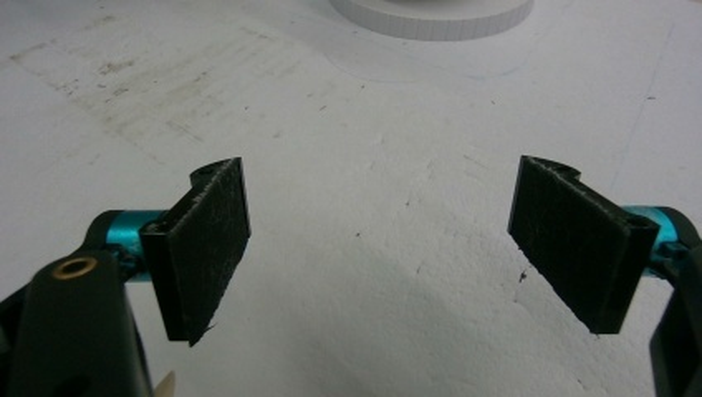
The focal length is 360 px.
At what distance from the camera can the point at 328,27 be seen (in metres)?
0.264

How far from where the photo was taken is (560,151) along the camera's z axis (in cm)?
18.2

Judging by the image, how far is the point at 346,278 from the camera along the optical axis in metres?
0.140

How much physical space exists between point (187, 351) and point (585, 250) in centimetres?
12.5

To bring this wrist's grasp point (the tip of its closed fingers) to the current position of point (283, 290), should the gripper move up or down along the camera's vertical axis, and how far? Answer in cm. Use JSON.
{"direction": "down", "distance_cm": 2.9}

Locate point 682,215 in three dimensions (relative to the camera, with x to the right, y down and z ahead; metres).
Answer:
(0.073, 0.004, 0.078)

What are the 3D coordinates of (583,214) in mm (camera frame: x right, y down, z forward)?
(52, 4, 79)

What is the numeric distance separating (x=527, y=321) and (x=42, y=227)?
0.205 m

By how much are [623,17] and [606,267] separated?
0.288 m

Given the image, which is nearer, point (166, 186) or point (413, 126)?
point (166, 186)

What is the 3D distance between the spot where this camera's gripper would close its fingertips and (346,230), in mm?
44

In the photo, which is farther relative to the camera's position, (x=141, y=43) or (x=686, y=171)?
(x=141, y=43)

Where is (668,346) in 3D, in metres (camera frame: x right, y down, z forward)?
(0.055, 0.026, 0.062)

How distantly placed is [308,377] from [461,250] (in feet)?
0.249

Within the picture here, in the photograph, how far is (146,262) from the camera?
7.1cm

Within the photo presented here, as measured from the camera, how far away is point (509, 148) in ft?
0.602

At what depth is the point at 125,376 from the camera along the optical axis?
0.146 feet

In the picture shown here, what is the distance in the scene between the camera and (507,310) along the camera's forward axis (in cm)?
13.2

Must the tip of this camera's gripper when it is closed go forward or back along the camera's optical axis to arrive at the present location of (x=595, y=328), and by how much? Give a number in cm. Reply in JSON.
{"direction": "back", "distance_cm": 3.5}

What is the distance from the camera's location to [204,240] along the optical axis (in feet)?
0.268

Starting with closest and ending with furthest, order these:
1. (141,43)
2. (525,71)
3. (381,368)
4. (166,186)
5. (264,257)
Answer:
(381,368), (264,257), (166,186), (525,71), (141,43)

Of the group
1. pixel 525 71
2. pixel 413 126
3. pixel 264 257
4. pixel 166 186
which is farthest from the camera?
pixel 525 71

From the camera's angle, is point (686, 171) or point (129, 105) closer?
point (686, 171)

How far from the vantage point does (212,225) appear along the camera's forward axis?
86 millimetres

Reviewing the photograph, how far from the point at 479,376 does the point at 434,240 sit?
0.173 feet

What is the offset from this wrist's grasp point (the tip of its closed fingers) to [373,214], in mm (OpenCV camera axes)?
(1, 1, 47)

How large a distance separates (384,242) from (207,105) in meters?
0.135
